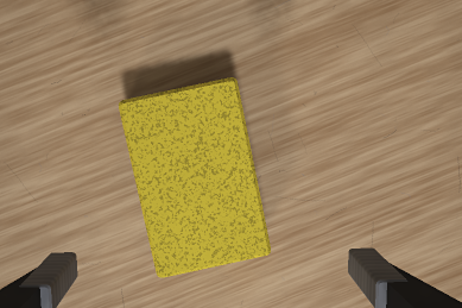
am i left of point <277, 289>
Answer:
yes
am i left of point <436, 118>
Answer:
yes
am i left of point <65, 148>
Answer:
no
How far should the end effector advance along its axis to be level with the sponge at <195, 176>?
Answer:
11.7 centimeters
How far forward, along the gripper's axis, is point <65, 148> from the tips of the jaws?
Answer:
14.5 centimeters
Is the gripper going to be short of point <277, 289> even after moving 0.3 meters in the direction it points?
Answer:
no
